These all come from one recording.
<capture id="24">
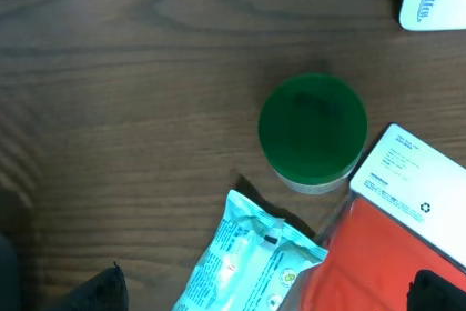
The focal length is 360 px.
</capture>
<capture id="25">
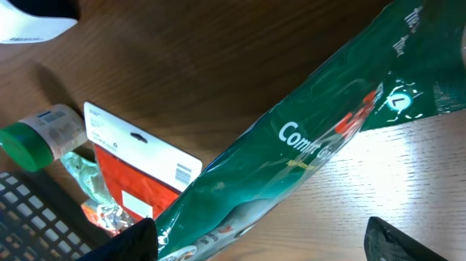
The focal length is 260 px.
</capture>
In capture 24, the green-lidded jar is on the right.
